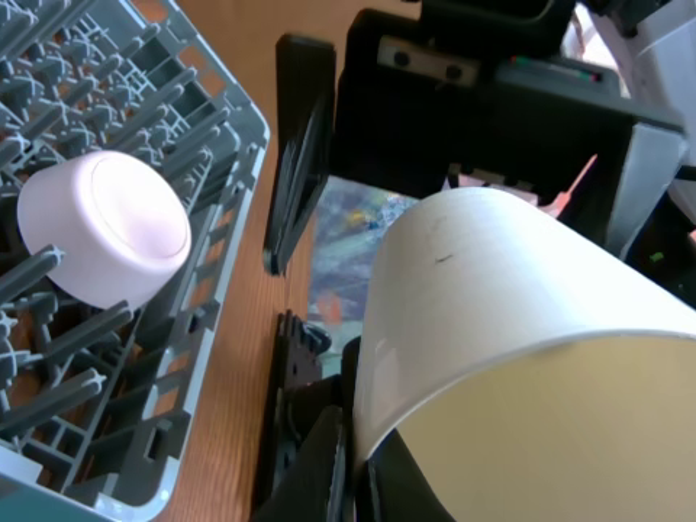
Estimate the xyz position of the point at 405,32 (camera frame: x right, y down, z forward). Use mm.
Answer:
(22, -86, 177)

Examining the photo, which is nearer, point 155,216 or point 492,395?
point 492,395

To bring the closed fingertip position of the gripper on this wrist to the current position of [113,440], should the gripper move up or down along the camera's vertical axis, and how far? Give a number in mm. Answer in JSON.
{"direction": "down", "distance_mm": 82}

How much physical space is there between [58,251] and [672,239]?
0.404 metres

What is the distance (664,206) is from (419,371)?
34.0 centimetres

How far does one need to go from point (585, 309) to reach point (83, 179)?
1.059ft

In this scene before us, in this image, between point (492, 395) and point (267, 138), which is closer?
point (492, 395)

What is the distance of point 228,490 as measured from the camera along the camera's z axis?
42.7 centimetres

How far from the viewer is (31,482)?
0.658 ft

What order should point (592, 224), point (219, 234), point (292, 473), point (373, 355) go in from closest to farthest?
1. point (292, 473)
2. point (373, 355)
3. point (592, 224)
4. point (219, 234)

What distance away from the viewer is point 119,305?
29.6cm

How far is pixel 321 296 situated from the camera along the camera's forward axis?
1210 mm

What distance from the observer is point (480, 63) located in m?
0.173

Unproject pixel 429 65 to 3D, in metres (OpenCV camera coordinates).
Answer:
(0.031, -0.074, 0.178)

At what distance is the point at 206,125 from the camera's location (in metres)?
0.555

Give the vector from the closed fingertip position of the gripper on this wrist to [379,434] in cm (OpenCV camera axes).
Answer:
(0.4, -0.7, -2.2)

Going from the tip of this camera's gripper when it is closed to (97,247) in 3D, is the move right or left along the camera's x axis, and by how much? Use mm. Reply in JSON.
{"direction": "left", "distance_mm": 160}

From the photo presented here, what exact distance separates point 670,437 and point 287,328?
52.2 centimetres

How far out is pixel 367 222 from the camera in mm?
1050

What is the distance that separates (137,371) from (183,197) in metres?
0.182

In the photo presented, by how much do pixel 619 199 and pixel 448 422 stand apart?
0.315 ft

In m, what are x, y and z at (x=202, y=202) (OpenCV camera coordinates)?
(-0.158, -0.064, 0.514)

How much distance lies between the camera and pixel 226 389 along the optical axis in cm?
48.2

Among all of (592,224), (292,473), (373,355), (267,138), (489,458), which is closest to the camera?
(292,473)

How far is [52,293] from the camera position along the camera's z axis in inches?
12.50

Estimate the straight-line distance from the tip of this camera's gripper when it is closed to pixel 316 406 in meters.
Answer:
0.402

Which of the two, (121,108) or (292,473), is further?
(121,108)
